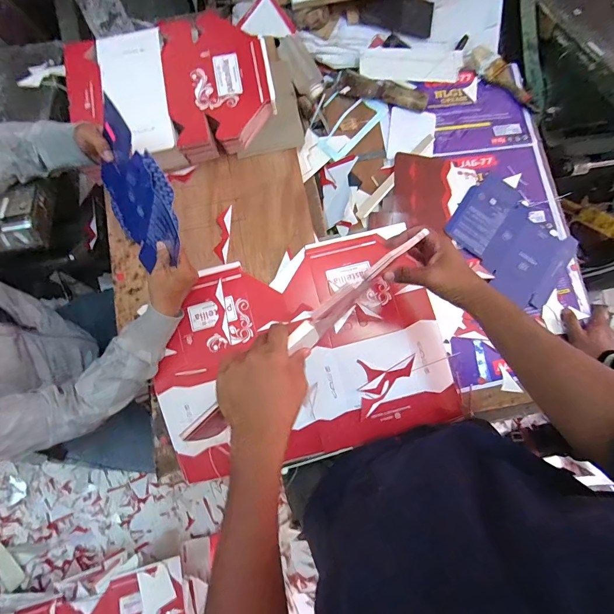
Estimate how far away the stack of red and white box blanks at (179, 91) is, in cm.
70.8
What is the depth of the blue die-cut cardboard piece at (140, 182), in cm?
57.9
